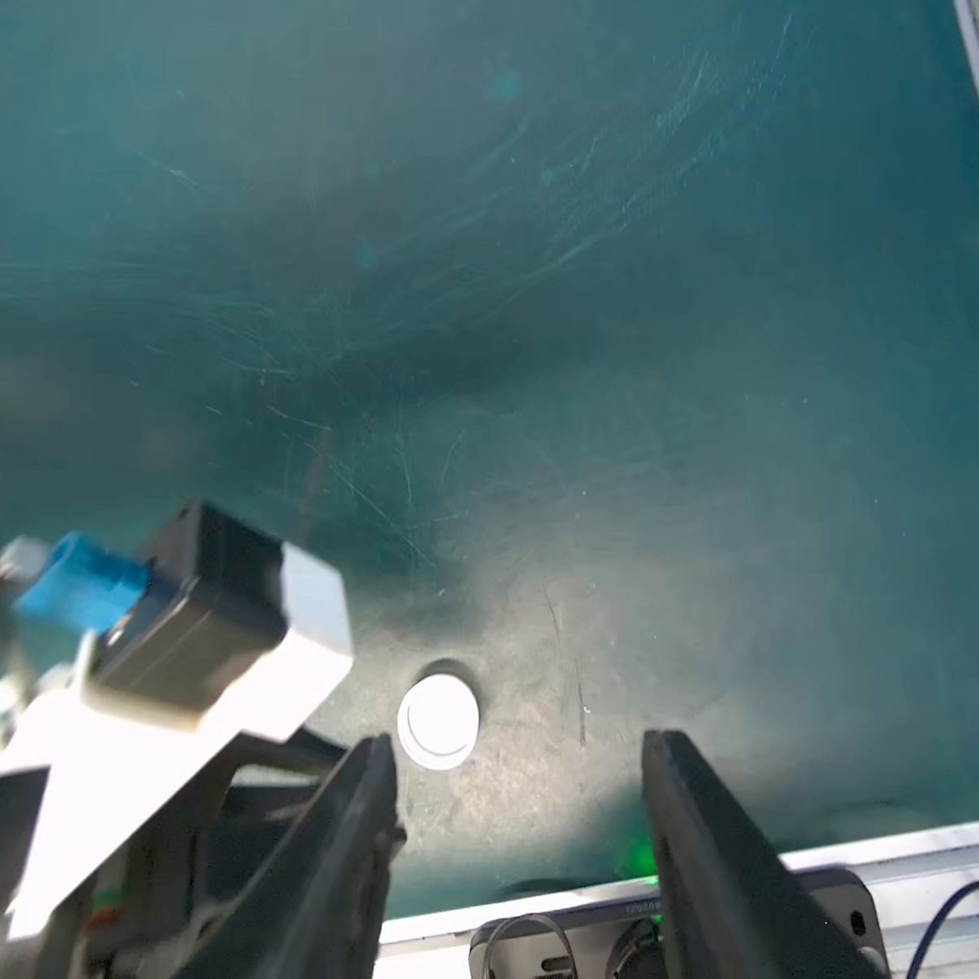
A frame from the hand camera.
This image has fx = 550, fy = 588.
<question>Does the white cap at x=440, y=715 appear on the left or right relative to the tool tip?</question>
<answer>I'm going with left.</answer>
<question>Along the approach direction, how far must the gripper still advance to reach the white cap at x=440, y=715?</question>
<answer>Around 14 cm to go.</answer>
